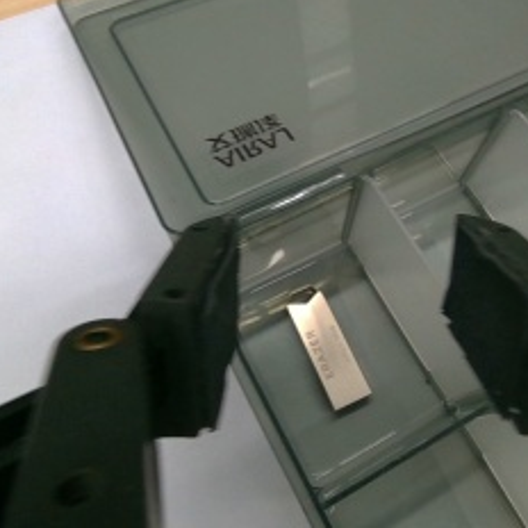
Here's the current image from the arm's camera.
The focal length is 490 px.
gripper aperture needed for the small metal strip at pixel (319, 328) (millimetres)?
12 millimetres.

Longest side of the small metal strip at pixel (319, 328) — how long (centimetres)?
4 centimetres.

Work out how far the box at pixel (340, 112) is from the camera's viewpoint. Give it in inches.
7 inches.

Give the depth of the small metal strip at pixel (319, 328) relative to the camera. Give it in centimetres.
15 centimetres.

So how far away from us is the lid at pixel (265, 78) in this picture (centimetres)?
19 centimetres.

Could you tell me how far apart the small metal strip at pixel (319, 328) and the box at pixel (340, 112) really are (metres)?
0.08 metres.

